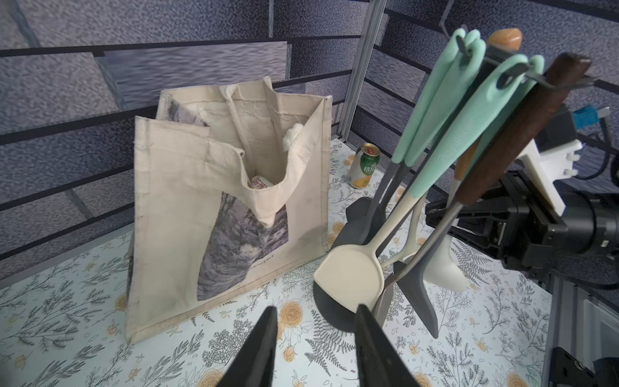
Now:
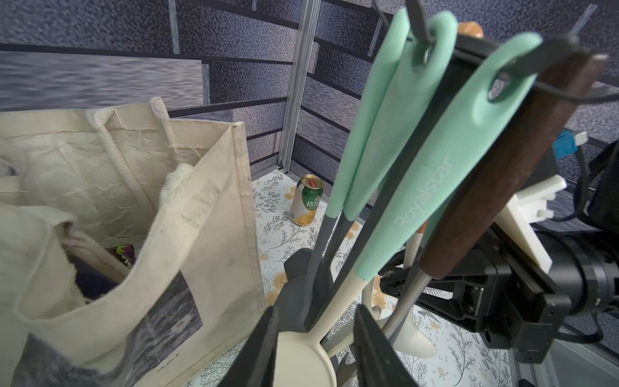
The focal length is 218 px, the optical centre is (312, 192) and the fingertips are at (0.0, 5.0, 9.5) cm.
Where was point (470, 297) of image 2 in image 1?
[496, 231]
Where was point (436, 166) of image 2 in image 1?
[465, 124]
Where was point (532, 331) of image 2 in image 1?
[536, 251]
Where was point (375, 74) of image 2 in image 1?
[437, 68]
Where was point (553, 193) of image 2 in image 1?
[574, 154]
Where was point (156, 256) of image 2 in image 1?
[291, 173]
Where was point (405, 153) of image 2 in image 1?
[451, 116]
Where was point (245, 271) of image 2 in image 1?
[317, 211]
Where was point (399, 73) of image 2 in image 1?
[451, 70]
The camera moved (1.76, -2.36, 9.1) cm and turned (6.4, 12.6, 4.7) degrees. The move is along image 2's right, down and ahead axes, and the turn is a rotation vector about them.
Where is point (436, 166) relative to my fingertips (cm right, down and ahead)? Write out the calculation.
In image 1: (465, 124)
Lens distortion: small
Corrected for the turn = (465, 124) rotated by (-6.4, -12.6, -4.7) degrees = (395, 147)
Parallax in x = 395 - 436 = -41 px
Pixels from centre = 395 - 312 = 83 px
Depth = (focal length * move right - pixels from centre * move ahead) / parallax = (218 * 1.76 - 83 * 9.1) / (-41) = (383.68 - 755.3) / (-41) = -371.62 / (-41) = 9.1 cm
Right of the camera = (x - centre x) * depth / focal length = (436 - 312) * 9.1 / 218 = 5.2 cm
Down from the camera = (y - centre y) * depth / focal length = (166 - 192) * 9.1 / 218 = -1.1 cm
Offset = (right, down, depth) - fingertips = (5.2, -1.1, 9.1) - (0.0, 5.0, 9.5) = (5.2, -6.1, -0.4) cm
If I closed now, would that point be between the fingertips? no
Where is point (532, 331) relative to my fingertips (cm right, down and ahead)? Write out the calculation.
In image 1: (536, 251)
Lens distortion: small
Corrected for the turn = (536, 251) rotated by (-6.4, -12.6, -4.7) degrees = (463, 251)
Parallax in y = 251 - 331 = -80 px
Pixels from centre = 251 - 192 = 59 px
Depth = (focal length * move down - pixels from centre * move ahead) / parallax = (218 * (-2.36) - 59 * 9.1) / (-80) = (-514.48 - 536.9) / (-80) = -1051.38 / (-80) = 13.1 cm
Right of the camera ~ 13.3 cm
Down from the camera ~ 7.9 cm
Offset = (right, down, depth) - fingertips = (13.3, 7.9, 13.1) - (0.0, 5.0, 9.5) = (13.3, 2.9, 3.6) cm
If I closed now, would that point be between the fingertips? no
